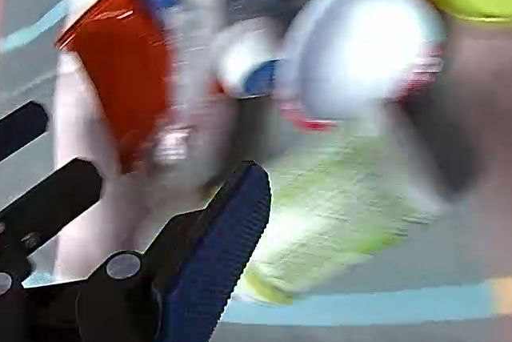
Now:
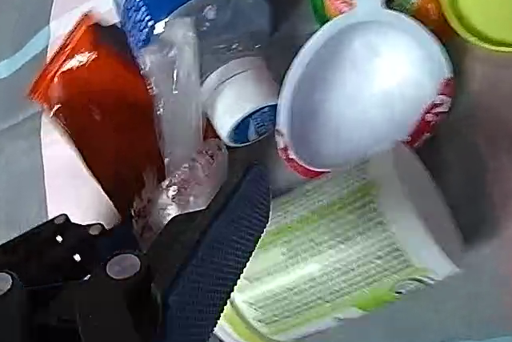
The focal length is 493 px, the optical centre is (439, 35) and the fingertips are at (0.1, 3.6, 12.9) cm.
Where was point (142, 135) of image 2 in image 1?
[161, 84]
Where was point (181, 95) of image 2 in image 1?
[199, 47]
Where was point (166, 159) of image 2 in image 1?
[181, 105]
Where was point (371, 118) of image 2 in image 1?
[367, 75]
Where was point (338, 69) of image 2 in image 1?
[338, 30]
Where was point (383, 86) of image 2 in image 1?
[379, 47]
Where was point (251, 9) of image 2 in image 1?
out of view
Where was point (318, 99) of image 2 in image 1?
[318, 57]
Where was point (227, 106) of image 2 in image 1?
[236, 62]
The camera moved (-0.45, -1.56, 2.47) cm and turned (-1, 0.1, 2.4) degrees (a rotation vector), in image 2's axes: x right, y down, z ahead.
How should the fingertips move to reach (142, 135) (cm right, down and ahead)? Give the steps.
Match in image 1: (161, 84)
Lens distortion: too large to triangulate
Estimated depth ≈ 18.7 cm
Right of the camera ≈ -13.2 cm
Down from the camera ≈ 4.4 cm
From the fingertips = (right, down, depth) - fingertips = (-13.2, 4.4, 18.7) - (0.1, 3.6, 12.9) = (-13.3, 0.8, 5.8) cm
Between the fingers? no
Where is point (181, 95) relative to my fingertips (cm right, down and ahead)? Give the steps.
Match in image 1: (199, 47)
Lens distortion: too large to triangulate
Estimated depth ≈ 15.7 cm
Right of the camera ≈ -9.2 cm
Down from the camera ≈ 2.2 cm
From the fingertips = (right, down, depth) - fingertips = (-9.2, 2.2, 15.7) - (0.1, 3.6, 12.9) = (-9.3, -1.4, 2.8) cm
Between the fingers? no
